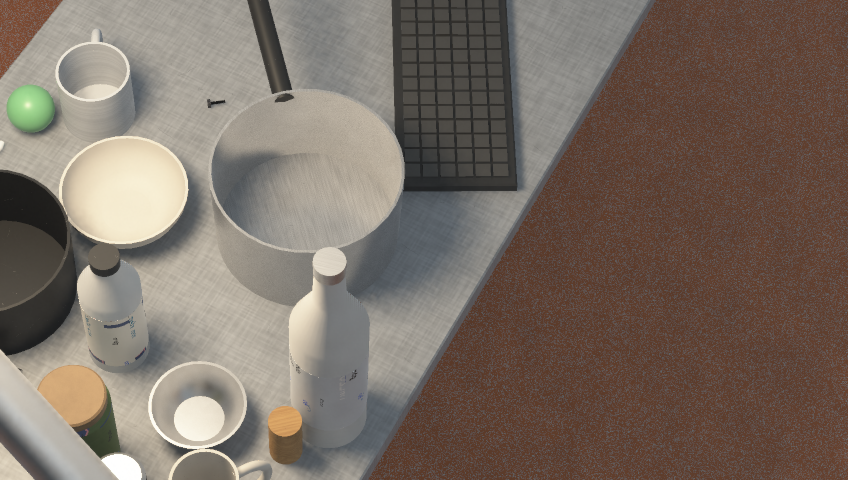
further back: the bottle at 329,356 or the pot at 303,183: The pot
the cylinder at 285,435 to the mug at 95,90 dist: 1.7 ft
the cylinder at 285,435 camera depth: 6.8 ft
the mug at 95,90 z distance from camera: 7.7 ft
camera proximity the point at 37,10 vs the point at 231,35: The point at 231,35
